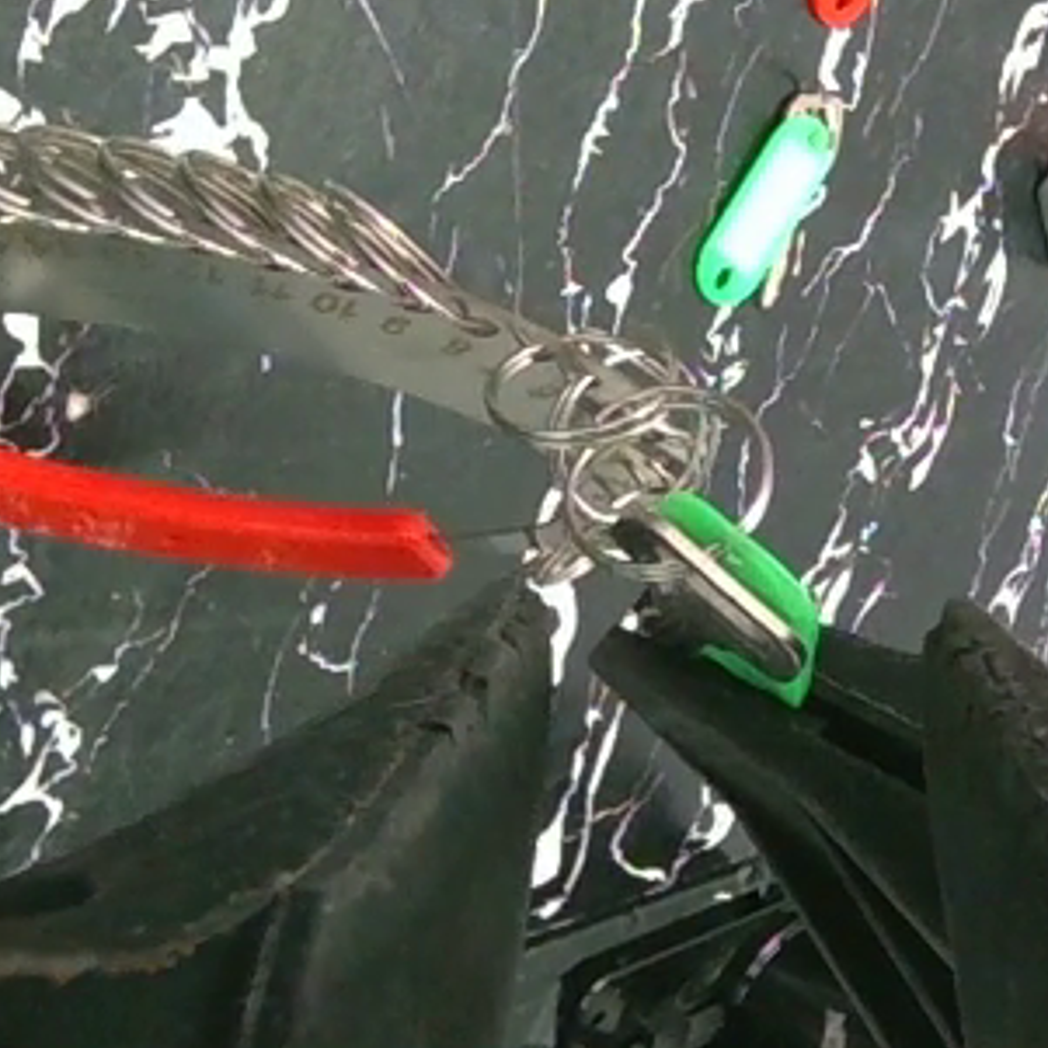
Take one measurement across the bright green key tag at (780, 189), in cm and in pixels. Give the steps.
True span ≈ 5.6 cm
Endpoints: (711, 304), (834, 101)
Span in pixels = sqrt((834 - 711)^2 + (304 - 101)^2) = 237 px
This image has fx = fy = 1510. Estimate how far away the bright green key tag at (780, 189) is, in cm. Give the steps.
Depth = focal length * true span / span in pixels = 1510 * 5.6 / 237 = 35.7 cm
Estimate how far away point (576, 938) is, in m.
0.42
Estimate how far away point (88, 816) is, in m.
0.27
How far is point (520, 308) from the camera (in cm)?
30.6
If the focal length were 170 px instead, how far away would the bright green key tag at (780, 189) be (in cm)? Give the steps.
Depth = focal length * true span / span in pixels = 170 * 5.6 / 237 = 4.0 cm
